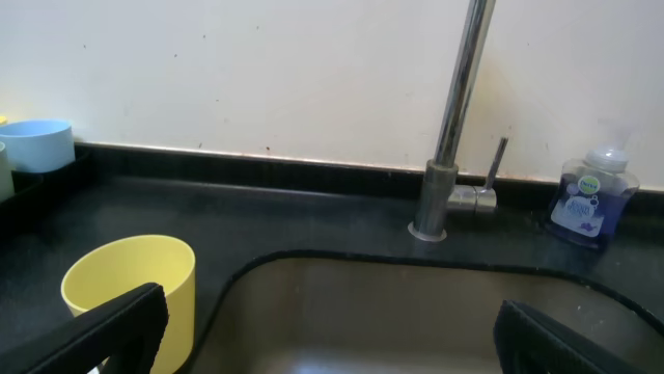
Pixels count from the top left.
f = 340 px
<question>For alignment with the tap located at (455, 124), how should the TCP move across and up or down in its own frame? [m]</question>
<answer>right 0.126 and down 0.031</answer>
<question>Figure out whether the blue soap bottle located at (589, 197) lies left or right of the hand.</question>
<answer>right</answer>
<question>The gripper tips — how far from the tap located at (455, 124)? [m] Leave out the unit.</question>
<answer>0.309</answer>
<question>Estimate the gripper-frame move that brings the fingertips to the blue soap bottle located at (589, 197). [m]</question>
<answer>right 0.301, down 0.121 and forward 0.283</answer>
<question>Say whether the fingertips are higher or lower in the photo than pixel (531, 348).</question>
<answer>higher</answer>
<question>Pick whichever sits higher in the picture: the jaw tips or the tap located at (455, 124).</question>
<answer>the tap located at (455, 124)</answer>
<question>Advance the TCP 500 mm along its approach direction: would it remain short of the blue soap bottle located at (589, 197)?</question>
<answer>no</answer>
